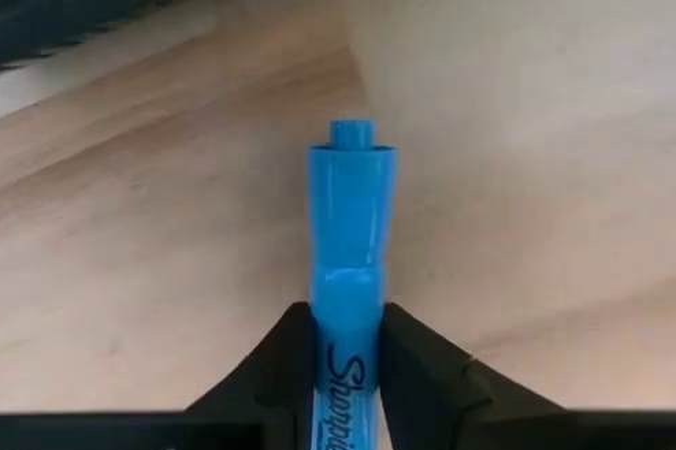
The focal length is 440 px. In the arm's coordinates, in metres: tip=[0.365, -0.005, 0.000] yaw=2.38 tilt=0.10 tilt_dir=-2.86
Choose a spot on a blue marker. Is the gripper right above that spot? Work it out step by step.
Blue marker: pixel (348, 225)
Where the gripper would land: (348, 327)
Error right in the image ≈ -0.002 m
Error up in the image ≈ 0.030 m
Image right, in the arm's axes = (cos(yaw), sin(yaw)) = (cos(2.38), sin(2.38)) = (-0.724, 0.690)
Image up, in the arm's axes = (-sin(yaw), cos(yaw)) = (-0.690, -0.724)
Move = error right · image right + error up · image up = -0.002 · (-0.724, 0.690) + 0.030 · (-0.690, -0.724) = (-0.019, -0.023) m
Target = tip + move = (0.365, -0.005) + (-0.019, -0.023) = (0.346, -0.028) m
Length of the move = √((-0.019)² + (-0.023)²) = 0.030 m
Lined up (within 0.02 m)? 0.030 ≥ 0.02, so no
